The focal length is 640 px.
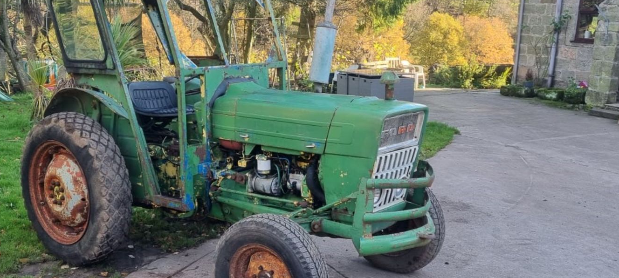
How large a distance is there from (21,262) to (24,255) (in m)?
0.12

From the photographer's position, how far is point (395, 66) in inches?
780

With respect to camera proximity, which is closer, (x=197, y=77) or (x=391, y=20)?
(x=197, y=77)

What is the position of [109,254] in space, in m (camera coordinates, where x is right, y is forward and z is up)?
(-1.53, 4.75, -0.89)

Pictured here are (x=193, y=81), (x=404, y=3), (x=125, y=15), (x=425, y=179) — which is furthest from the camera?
(x=404, y=3)

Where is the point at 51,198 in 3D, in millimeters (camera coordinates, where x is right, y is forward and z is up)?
(-2088, 5002, -477)

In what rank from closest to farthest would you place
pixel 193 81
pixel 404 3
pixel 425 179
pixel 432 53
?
1. pixel 425 179
2. pixel 193 81
3. pixel 404 3
4. pixel 432 53

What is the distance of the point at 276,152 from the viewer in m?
4.36

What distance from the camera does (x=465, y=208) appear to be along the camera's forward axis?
267 inches

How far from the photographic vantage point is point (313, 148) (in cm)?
408

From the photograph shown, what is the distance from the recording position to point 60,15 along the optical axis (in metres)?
4.87

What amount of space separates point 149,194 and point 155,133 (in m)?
0.52

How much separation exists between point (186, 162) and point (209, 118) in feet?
1.18

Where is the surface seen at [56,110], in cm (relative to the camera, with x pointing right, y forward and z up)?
(-215, 528, 24)

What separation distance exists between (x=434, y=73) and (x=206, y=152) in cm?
1764

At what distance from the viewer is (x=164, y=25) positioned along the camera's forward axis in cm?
440

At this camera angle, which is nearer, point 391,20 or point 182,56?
point 182,56

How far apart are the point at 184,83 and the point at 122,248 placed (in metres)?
1.68

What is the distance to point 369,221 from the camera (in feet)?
12.9

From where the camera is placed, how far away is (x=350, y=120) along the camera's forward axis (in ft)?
13.1

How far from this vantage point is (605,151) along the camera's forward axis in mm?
9798

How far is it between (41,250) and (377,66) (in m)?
14.2

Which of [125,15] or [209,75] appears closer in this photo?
[209,75]
